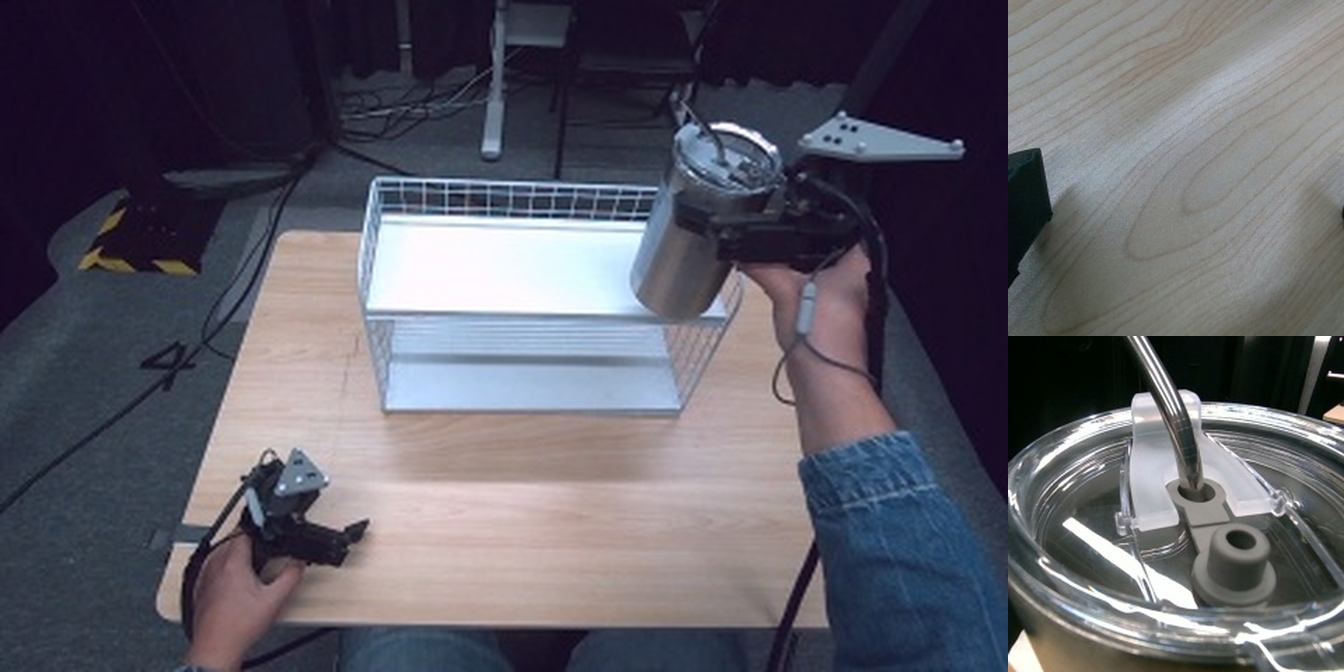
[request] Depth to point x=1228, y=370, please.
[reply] 5.0 feet
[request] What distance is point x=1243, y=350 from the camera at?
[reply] 4.8 feet
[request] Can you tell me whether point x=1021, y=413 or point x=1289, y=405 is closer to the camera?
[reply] point x=1021, y=413
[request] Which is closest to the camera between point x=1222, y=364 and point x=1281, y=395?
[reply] point x=1222, y=364
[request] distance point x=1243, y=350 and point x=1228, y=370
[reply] 0.4 feet
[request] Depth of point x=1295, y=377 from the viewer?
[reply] 6.0 feet
